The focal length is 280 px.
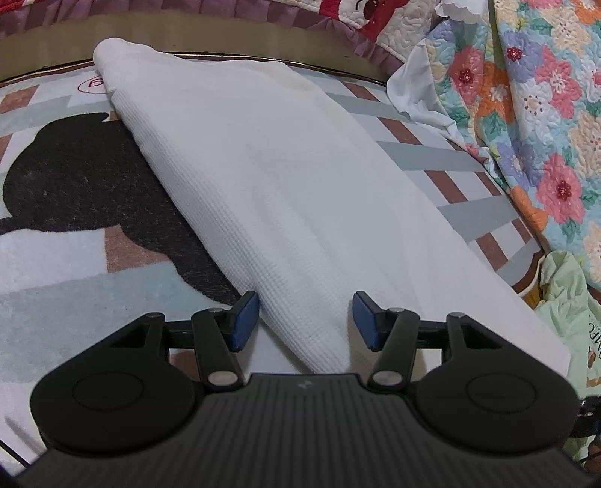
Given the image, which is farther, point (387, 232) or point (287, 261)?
point (387, 232)

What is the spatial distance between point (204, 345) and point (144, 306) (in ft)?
0.34

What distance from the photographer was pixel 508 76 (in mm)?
485

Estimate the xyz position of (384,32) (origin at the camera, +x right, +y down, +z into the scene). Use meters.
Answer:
(0.182, -0.457, 0.496)

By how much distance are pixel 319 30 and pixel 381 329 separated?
551mm

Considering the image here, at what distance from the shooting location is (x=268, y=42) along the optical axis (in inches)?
17.09

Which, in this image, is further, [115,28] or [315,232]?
[115,28]

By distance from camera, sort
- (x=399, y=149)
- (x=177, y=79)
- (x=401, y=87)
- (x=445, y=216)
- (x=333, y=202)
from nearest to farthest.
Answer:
1. (x=333, y=202)
2. (x=177, y=79)
3. (x=445, y=216)
4. (x=399, y=149)
5. (x=401, y=87)

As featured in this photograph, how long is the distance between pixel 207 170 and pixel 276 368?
0.451 ft

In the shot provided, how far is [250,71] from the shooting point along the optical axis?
0.32 m

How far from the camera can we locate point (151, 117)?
20.5cm

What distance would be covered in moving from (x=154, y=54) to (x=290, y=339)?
1.202ft

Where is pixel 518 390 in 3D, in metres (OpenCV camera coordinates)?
(0.051, 0.037, 0.044)

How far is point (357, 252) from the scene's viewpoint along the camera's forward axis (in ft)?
0.61

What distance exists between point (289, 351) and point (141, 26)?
1.634 feet

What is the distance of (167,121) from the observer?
0.21 metres

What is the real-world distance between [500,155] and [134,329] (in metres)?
0.75

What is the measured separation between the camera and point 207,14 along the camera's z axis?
1.105 feet

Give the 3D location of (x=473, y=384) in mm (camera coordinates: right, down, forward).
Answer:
(41, 36, 52)

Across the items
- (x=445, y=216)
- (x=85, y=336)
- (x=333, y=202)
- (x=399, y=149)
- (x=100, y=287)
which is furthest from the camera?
(x=399, y=149)

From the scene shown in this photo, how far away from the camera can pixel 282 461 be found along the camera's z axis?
37mm

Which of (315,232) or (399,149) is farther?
(399,149)

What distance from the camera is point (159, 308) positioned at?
0.16m
